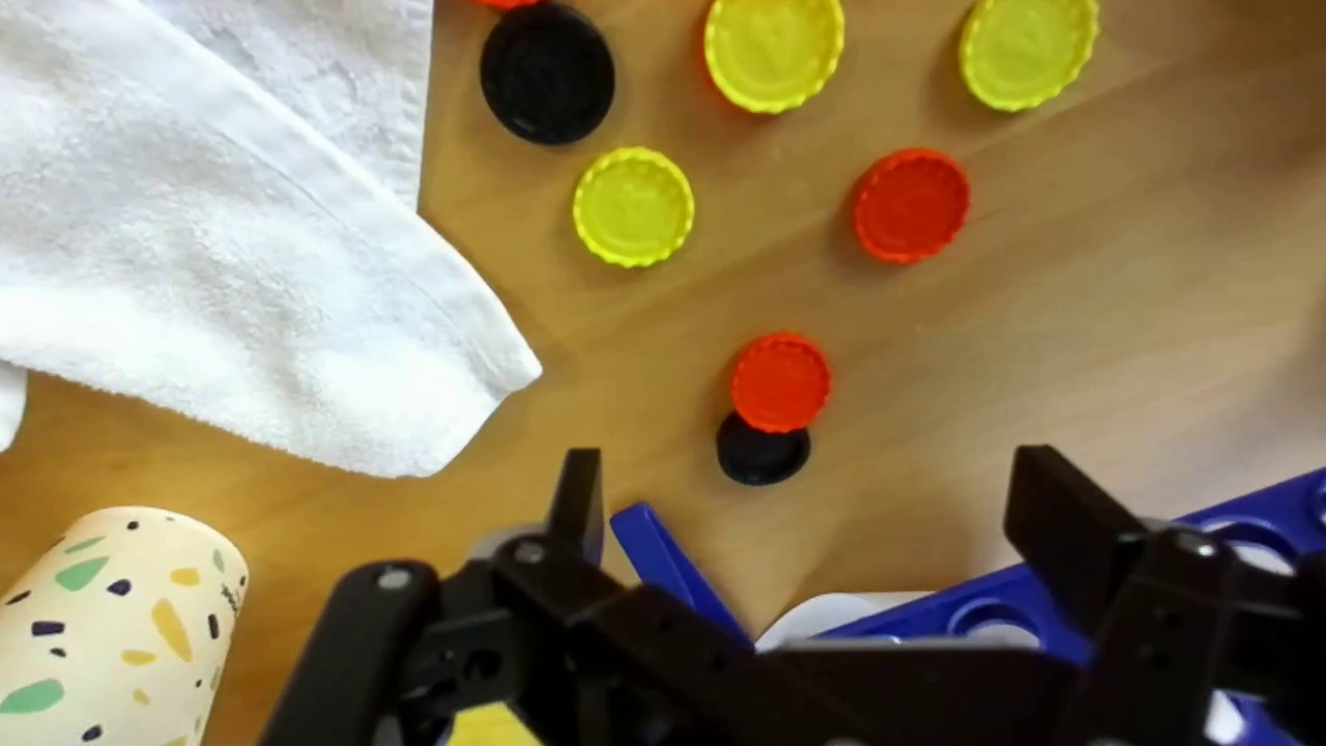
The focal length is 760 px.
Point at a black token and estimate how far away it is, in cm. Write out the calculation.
Location: (764, 453)
Endpoints: (716, 443), (804, 464)
Size in the image = √((804 - 716)² + (464 - 443)²) = 90 px
Physical size ≈ 3.2 cm
Distance from the camera = focal length × physical size / size in the image = 760 × 3.2 / 90 = 27.0 cm
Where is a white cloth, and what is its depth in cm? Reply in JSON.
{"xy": [237, 237], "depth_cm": 19.1}
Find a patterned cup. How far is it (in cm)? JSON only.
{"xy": [123, 622], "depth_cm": 22.5}
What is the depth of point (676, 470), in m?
0.269
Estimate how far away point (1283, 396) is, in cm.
26.8
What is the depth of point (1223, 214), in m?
0.223
